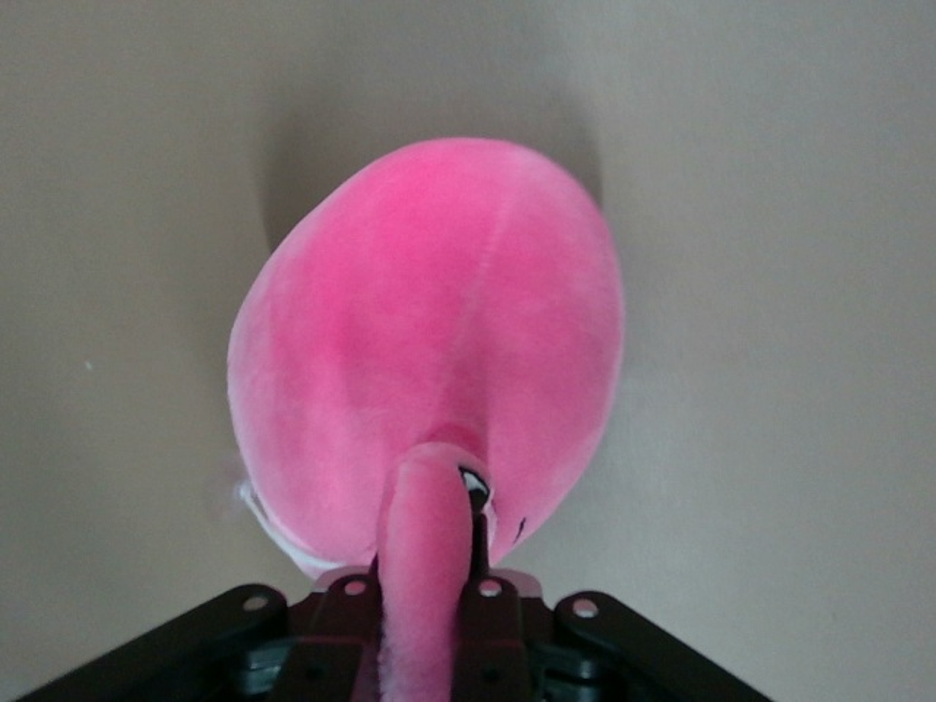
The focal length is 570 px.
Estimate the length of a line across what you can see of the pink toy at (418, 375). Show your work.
Physical size ≈ 16.6 cm
Endpoints: (311, 559), (546, 159)
Apparent size = √((546 - 311)² + (559 - 159)²) = 464 px
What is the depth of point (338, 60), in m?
0.233
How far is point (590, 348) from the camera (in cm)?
19.8
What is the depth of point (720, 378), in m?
0.271
